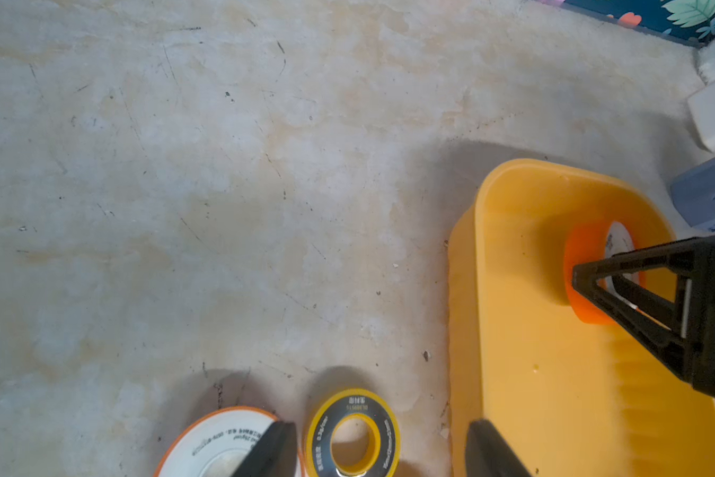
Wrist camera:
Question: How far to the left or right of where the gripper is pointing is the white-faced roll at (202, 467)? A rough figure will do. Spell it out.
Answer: ten centimetres left

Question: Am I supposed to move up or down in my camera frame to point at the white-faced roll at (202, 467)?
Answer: down

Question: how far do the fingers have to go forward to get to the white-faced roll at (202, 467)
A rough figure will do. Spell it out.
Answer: five centimetres

